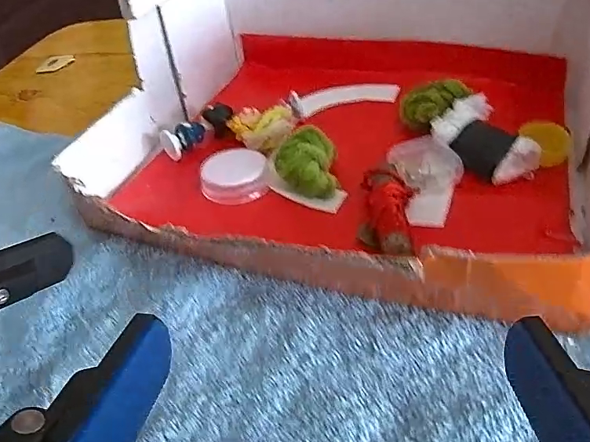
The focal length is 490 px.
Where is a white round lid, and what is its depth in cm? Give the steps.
Pixel: (231, 174)
Opposite edges: (199, 176), (267, 176)
Size in the image = 267 - 199 = 68 px
Actual size ≈ 3.9 cm
Distance from the camera = focal length · actual size / size in the image = 490 · 3.9 / 68 = 28.1 cm
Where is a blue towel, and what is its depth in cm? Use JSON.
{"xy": [354, 436], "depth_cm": 16.3}
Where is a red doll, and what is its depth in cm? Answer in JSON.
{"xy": [391, 214], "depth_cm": 22.2}
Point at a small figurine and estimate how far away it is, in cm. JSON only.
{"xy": [191, 134], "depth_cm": 29.5}
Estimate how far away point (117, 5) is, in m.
1.59
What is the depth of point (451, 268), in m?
0.16
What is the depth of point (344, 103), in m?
0.34
